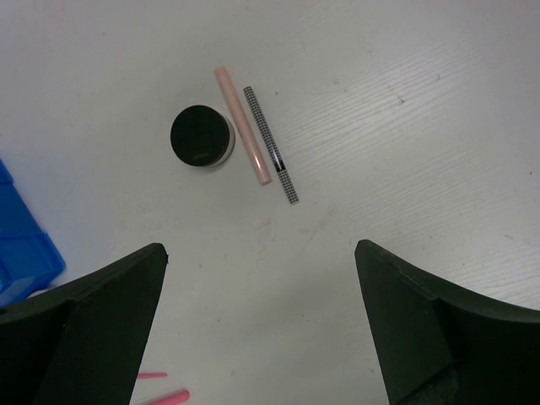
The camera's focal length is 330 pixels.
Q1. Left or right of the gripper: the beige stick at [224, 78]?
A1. left

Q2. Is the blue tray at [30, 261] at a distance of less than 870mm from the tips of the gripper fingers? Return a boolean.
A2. True

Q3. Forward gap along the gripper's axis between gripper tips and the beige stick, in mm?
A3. 244

